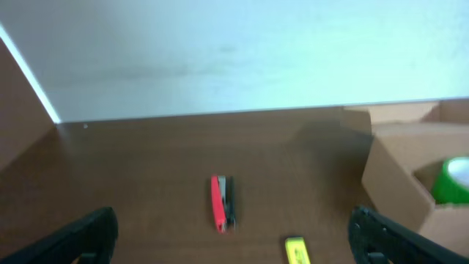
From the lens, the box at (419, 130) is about 38.0 cm away.
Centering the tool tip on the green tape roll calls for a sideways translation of 31.5 cm to the right.
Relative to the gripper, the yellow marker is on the right.
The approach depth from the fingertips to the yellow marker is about 14.0 cm.
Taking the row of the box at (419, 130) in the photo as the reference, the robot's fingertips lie below it.
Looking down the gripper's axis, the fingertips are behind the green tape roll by 20.2 cm.
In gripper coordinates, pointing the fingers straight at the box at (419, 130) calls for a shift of 29.9 cm to the right and 9.3 cm down.
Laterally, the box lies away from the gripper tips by 29.9 cm to the right.
